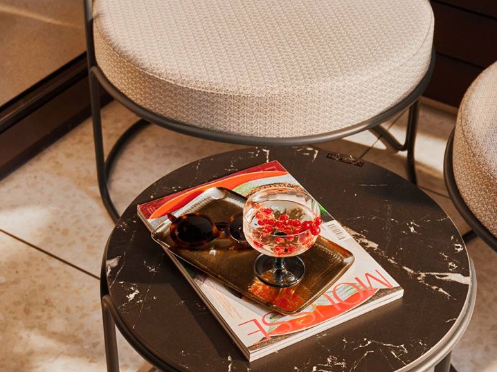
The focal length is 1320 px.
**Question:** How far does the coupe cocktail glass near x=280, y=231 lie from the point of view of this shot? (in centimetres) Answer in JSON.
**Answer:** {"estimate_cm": 153.3}

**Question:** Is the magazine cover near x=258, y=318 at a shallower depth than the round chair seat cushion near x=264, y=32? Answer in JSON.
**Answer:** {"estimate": true}

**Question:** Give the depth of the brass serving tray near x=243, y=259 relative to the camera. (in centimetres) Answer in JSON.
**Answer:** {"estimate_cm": 155.3}

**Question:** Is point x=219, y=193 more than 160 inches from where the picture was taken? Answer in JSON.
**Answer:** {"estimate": false}

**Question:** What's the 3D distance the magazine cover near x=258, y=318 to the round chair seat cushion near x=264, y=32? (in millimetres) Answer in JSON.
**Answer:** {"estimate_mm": 521}

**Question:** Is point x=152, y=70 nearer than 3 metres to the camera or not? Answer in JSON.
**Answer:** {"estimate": true}

